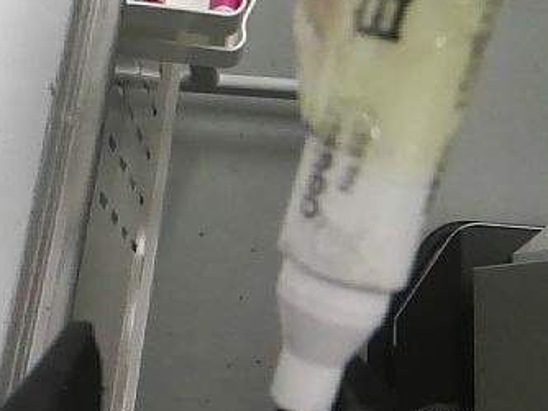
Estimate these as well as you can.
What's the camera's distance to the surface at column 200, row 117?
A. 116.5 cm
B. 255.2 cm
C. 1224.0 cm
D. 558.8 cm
A. 116.5 cm
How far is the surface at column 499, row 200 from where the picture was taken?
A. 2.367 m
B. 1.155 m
B. 1.155 m
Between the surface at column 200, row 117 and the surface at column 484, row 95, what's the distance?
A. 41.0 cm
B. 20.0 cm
A. 41.0 cm
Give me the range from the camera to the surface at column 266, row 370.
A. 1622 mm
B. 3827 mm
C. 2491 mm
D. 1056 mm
D. 1056 mm
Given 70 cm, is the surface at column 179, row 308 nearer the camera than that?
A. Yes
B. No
B. No
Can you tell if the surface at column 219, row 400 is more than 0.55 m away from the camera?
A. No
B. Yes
B. Yes
